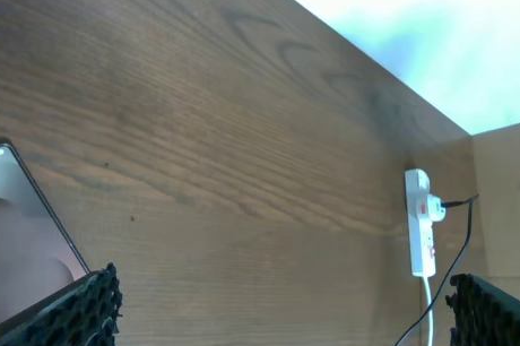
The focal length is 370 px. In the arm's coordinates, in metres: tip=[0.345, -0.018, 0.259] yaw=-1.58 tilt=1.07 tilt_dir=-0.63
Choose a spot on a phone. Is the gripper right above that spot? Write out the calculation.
Phone: pixel (7, 260)
Spot straight below the gripper: (32, 289)
Gap right in the image ~ -0.019 m
Gap up in the image ~ 0.019 m
Image right, in the arm's axes = (cos(yaw), sin(yaw)) = (cos(-1.58), sin(-1.58)) = (-0.009, -1.000)
Image up, in the arm's axes = (-sin(yaw), cos(yaw)) = (1.000, -0.009)
Move = gap right * image right + gap up * image up = -0.019 * (-0.009, -1.000) + 0.019 * (1.000, -0.009) = (0.019, 0.019) m
Goal = tip + move = (0.345, -0.018) + (0.019, 0.019) = (0.364, 0.001) m
Distance to move = sqrt(0.019**2 + 0.019**2) = 0.027 m
Lined up (within 0.02 m)? 0.027 >= 0.02, so no
